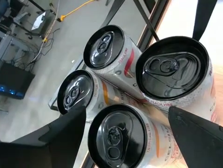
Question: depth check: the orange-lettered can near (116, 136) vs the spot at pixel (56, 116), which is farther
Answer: Looks like the spot at pixel (56, 116).

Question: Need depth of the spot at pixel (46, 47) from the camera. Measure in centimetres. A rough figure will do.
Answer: Depth: 246 cm.

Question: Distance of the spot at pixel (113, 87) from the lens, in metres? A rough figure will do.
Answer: Looks like 0.18 m.

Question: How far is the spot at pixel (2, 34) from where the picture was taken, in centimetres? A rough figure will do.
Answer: Depth: 209 cm.

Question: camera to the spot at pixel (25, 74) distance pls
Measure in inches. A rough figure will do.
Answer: I'd say 87 in.

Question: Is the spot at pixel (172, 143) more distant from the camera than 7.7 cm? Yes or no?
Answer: Yes.

